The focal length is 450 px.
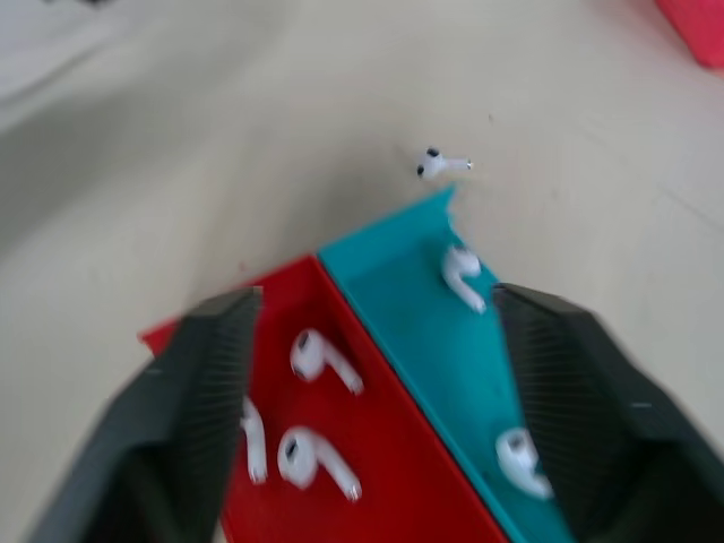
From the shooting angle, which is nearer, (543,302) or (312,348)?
(543,302)

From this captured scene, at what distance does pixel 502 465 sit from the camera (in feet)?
0.521

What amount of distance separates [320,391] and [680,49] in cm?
38.4

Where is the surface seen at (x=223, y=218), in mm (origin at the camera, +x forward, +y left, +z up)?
(246, 72, 28)

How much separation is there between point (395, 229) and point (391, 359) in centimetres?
7.0

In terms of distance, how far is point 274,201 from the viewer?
25.2 cm

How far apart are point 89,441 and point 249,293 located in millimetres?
47

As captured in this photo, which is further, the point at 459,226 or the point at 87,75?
the point at 87,75

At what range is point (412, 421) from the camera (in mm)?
161

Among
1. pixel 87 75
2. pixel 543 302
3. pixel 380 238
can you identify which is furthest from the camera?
pixel 87 75

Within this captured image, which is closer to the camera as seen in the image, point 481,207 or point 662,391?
point 662,391

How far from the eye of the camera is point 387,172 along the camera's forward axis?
0.866ft

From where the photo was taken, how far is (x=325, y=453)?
0.166m

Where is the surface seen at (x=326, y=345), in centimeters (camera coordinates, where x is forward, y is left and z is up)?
(18.6, 1.2, -3.1)

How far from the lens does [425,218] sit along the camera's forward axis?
217 millimetres

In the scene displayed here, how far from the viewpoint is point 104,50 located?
1.125 ft

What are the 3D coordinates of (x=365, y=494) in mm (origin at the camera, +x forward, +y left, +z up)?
(164, -4, -83)

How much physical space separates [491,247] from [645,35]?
0.890 feet

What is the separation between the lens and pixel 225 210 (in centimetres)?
24.8

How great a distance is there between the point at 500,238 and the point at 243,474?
0.166 meters

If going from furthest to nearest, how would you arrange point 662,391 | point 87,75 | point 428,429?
point 87,75
point 428,429
point 662,391

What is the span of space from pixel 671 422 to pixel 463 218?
0.625 feet

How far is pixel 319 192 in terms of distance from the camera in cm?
25.6
